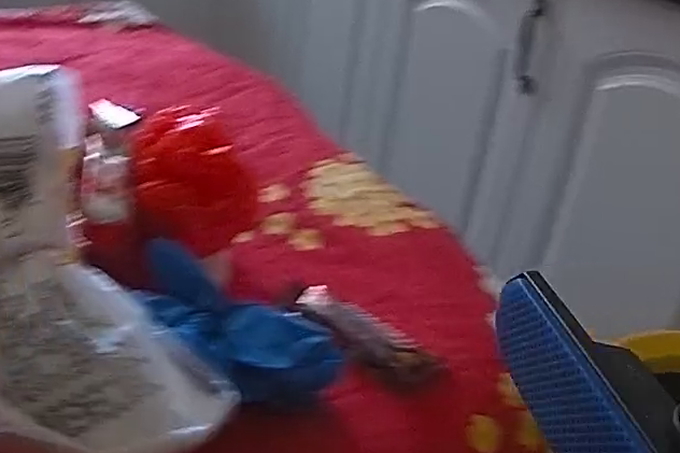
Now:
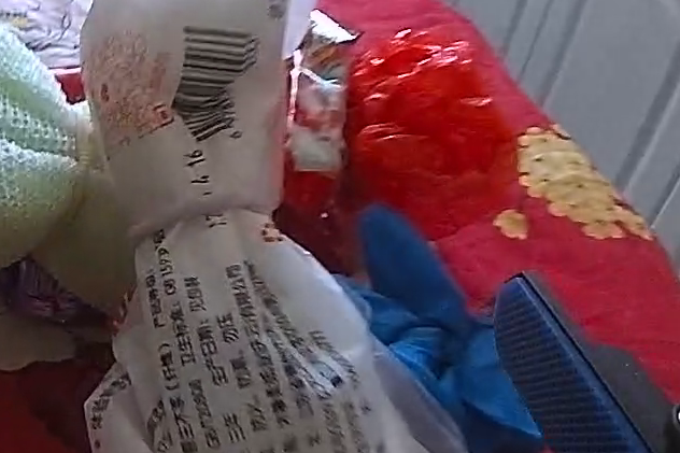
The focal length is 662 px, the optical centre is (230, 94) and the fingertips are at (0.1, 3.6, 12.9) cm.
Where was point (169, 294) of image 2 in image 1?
[5, 307]
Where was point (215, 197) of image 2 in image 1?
[24, 243]
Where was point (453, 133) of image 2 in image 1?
[202, 176]
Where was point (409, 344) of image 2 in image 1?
[188, 325]
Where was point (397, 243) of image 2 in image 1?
[174, 260]
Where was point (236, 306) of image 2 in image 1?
[43, 305]
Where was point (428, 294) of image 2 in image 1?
[198, 291]
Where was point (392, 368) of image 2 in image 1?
[168, 339]
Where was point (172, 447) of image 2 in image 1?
[21, 400]
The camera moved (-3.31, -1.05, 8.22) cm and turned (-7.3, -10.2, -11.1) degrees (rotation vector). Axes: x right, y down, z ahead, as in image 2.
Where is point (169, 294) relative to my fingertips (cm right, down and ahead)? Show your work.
Same point in image 1: (5, 307)
Lens distortion: too large to triangulate
Depth ≈ 13.3 cm
Right of the camera ≈ -1.3 cm
Down from the camera ≈ 4.2 cm
From the fingertips = (right, down, depth) − fingertips = (-1.3, 4.2, 13.3) − (0.1, 3.6, 12.9) = (-1.4, 0.6, 0.4) cm
Between the fingers? yes
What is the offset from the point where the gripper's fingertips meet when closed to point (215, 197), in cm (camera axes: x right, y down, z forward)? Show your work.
Same point in image 1: (24, 243)
Lens distortion: too large to triangulate
Depth ≈ 14.6 cm
Right of the camera = (x − centre x) × depth / focal length = (215 − 230) × 14.6 / 662 = -0.3 cm
Down from the camera = (y − centre y) × depth / focal length = (197 − 94) × 14.6 / 662 = 2.3 cm
From the fingertips = (right, down, depth) − fingertips = (-0.3, 2.3, 14.6) − (0.1, 3.6, 12.9) = (-0.4, -1.3, 1.7) cm
Between the fingers? no
